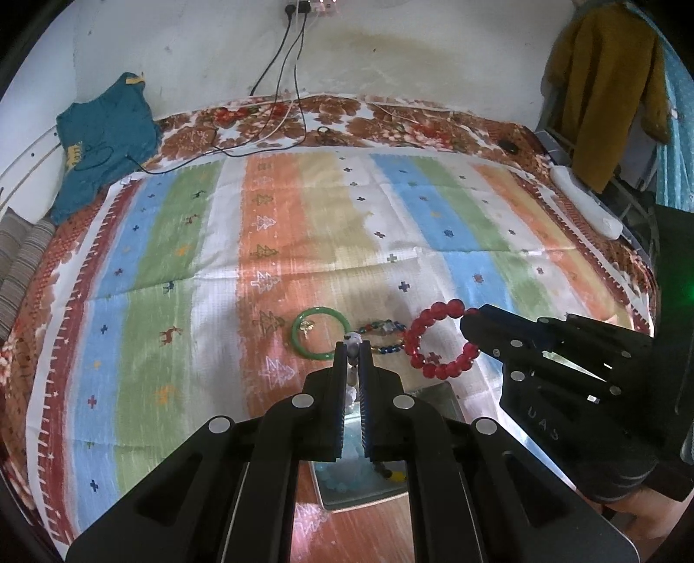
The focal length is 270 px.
Range to the spot at pixel [230, 315] in meters? Answer in JSON.
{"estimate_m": 0.312}
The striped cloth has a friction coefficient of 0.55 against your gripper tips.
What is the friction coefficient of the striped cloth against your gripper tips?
The striped cloth's friction coefficient against the gripper tips is 0.55.
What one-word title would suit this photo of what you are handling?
Jewellery
Check if the spot at pixel [409, 413] is closer to camera than the spot at pixel [447, 72]. Answer in JSON.
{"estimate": true}
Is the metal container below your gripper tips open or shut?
Open
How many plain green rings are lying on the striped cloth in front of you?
One green ring
Where along the depth axis is the striped cloth at [347, 225], counting from the camera in meters? Answer in JSON.
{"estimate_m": 0.446}
